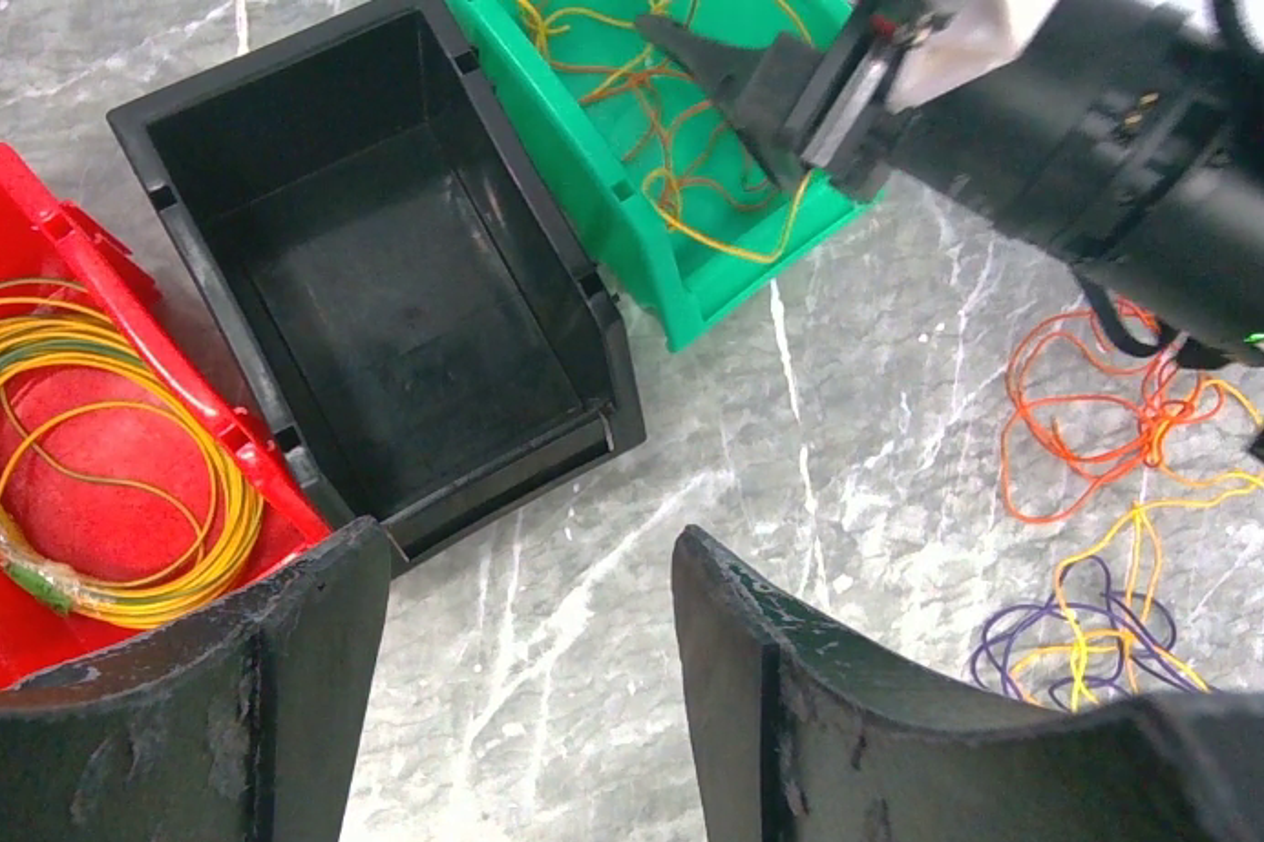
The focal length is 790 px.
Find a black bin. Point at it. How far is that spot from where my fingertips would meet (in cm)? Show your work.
Where the fingertips would meet: at (528, 536), depth ≈ 14.9 cm
Black bin: at (388, 263), depth ≈ 33.9 cm
Ahead = object depth - fingertip depth = 33.9 - 14.9 = 19.0 cm
Right of the fingertips ≈ -6.8 cm
Down from the fingertips ≈ -9.5 cm
Straight-line distance = √(ahead² + right² + down²) = √(19.0² + (-6.8)² + (-9.5)²) = 22.3 cm
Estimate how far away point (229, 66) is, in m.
0.262
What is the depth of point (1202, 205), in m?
0.174
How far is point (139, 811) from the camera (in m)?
0.062
